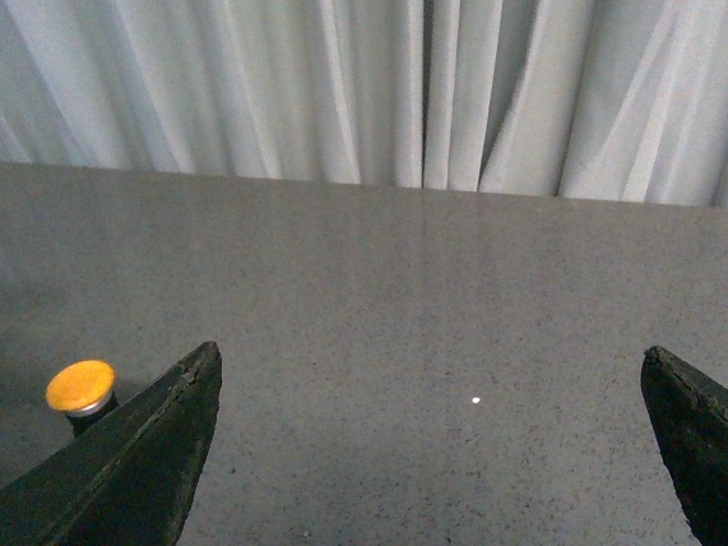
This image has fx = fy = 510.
Sideways move to line up with the yellow button at (x=82, y=383), please.

left: 0.200m

How far does the TCP still need to travel forward to reach the level of the yellow button at (x=82, y=383)?

0.151m

